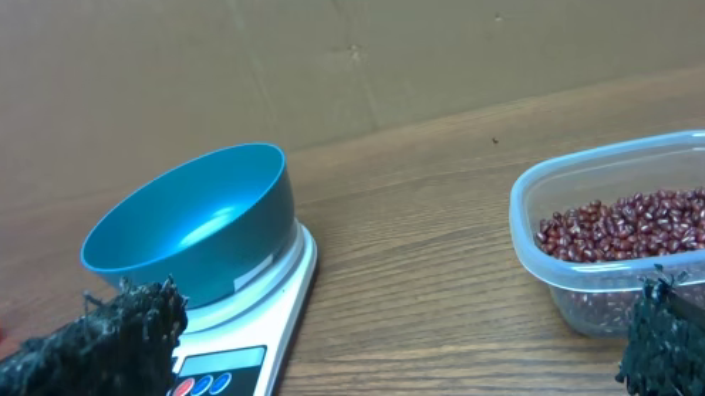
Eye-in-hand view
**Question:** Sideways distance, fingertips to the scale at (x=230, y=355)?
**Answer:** It's 12.9 centimeters to the left.

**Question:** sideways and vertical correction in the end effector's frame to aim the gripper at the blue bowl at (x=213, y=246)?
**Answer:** It's 13.8 centimeters to the left and 12.9 centimeters down.

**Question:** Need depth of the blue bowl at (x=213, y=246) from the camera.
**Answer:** Maybe 31.8 centimeters.

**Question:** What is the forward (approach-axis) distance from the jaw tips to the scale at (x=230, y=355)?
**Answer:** 15.9 centimeters or so.

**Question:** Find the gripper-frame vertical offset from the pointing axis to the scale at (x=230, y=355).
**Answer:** The up/down move of the end effector in its own frame that lines it up with the scale at (x=230, y=355) is 20.4 centimeters down.

